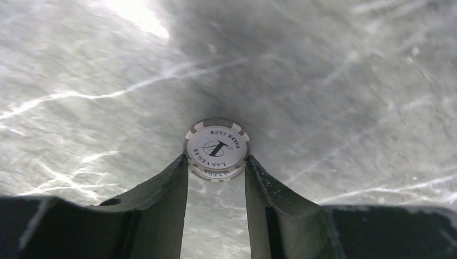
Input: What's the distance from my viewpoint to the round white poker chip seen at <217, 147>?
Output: 0.138 meters
